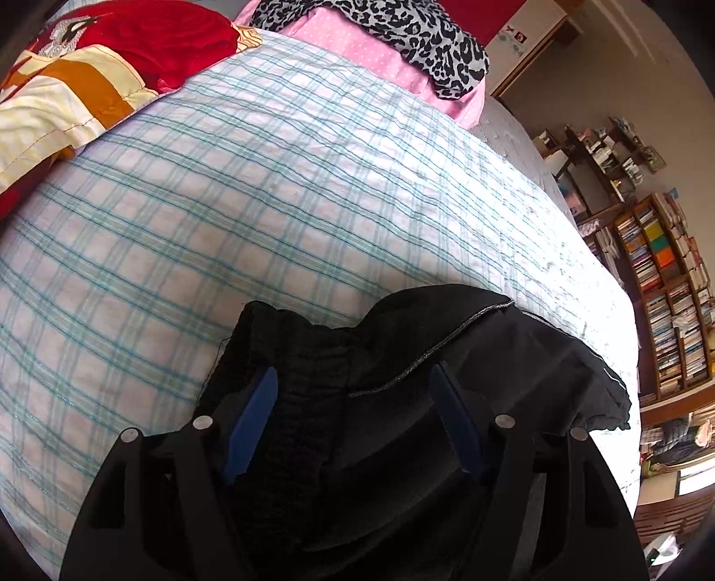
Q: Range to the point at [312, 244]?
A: About 18.7 cm
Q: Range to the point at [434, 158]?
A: About 30.7 cm
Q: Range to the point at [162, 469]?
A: About 5.1 cm
